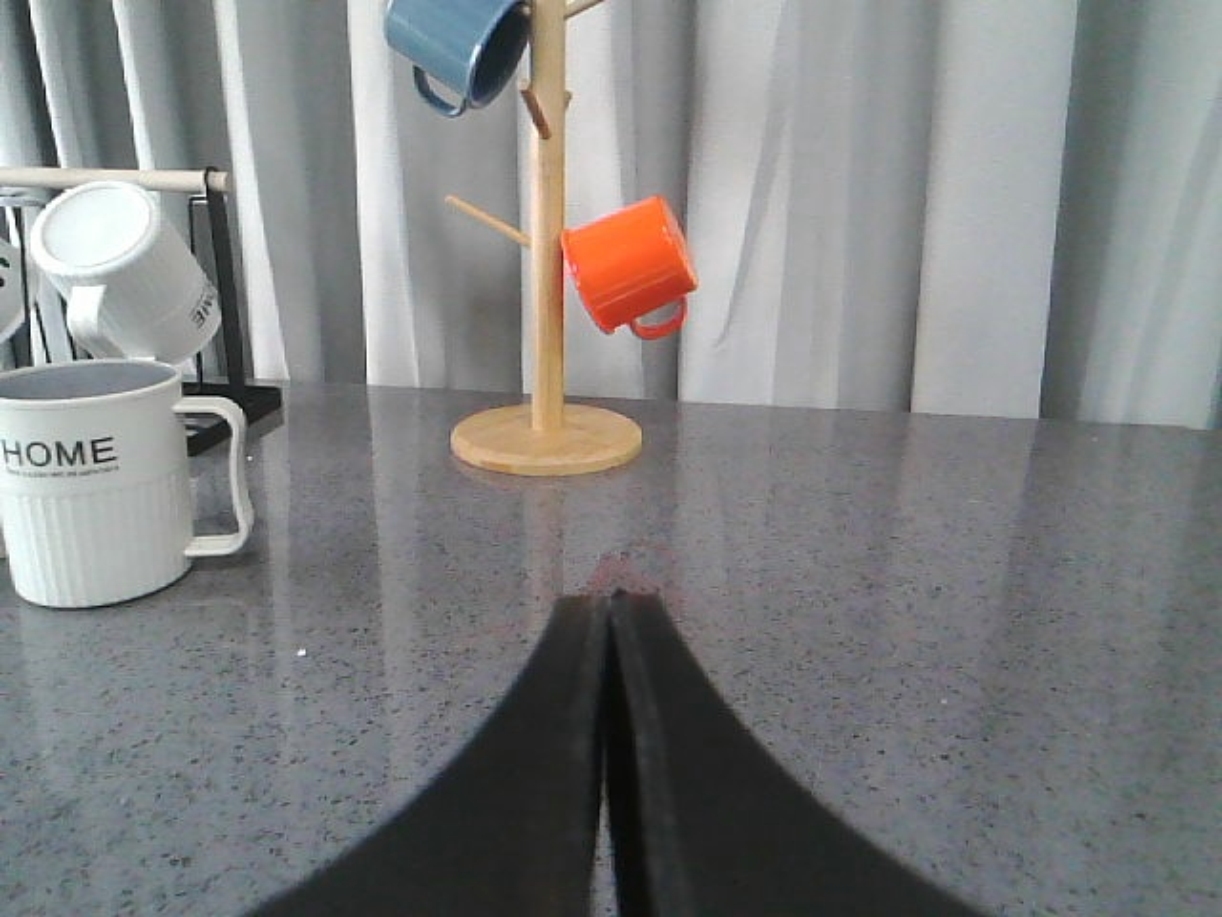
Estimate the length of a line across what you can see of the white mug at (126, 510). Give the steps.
True size ~ 11.5 cm
Endpoints: (113, 360), (134, 596)
Size in the image = sqrt((134 - 113)**2 + (596 - 360)**2) = 237 px
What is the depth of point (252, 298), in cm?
81.0
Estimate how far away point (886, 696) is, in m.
0.366
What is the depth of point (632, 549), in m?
0.490
